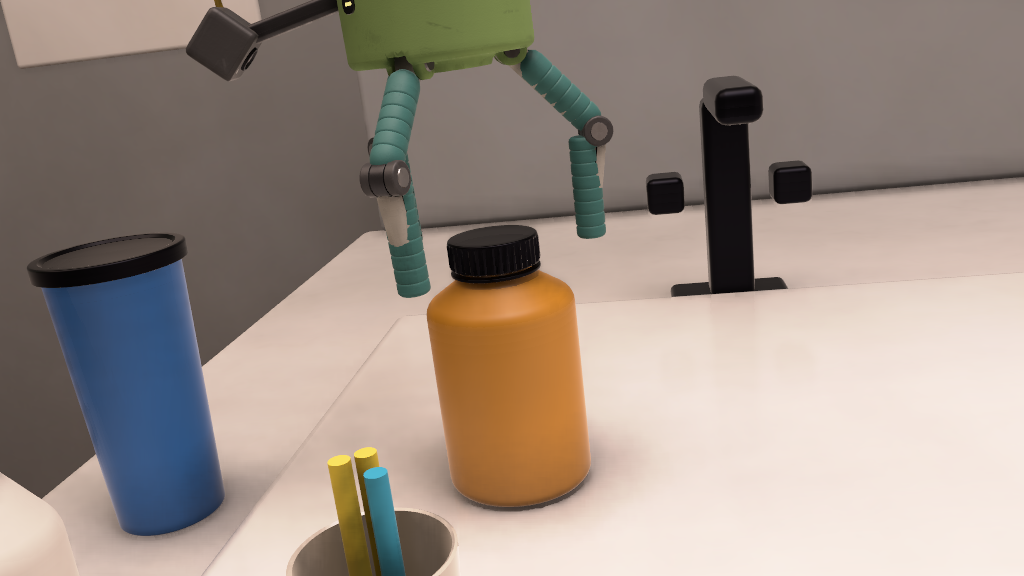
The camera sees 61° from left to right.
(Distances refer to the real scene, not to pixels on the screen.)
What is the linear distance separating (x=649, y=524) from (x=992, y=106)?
0.903 meters

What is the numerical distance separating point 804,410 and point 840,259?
0.397 metres

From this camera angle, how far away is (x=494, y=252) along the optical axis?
1.333 feet

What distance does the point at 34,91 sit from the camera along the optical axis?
154.5cm

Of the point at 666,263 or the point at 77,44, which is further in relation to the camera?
the point at 77,44

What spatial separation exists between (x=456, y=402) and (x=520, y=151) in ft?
2.526

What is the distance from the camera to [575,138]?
403 mm

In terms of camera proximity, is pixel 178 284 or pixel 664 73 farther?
pixel 664 73

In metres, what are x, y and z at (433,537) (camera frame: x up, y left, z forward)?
(-0.093, 0.029, 0.329)

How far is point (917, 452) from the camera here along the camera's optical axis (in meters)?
0.437

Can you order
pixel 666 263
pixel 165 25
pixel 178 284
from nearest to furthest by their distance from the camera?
pixel 178 284, pixel 666 263, pixel 165 25

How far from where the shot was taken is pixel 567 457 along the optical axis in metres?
0.429

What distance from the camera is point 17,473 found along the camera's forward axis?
5.886 feet

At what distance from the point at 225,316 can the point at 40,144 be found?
0.444 meters

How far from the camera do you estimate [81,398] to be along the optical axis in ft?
1.559

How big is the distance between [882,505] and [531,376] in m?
0.169

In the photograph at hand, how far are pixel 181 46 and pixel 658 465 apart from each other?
130.7 cm

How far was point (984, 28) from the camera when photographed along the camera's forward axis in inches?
40.96

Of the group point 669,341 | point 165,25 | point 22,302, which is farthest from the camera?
point 22,302

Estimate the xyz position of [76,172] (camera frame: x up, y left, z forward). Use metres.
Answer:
(0.208, 0.784, 1.580)

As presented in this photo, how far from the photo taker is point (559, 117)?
3.723ft

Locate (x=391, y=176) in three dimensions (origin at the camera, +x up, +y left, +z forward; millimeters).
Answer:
(43, 46, 336)

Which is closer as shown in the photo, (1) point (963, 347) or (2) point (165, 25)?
(1) point (963, 347)
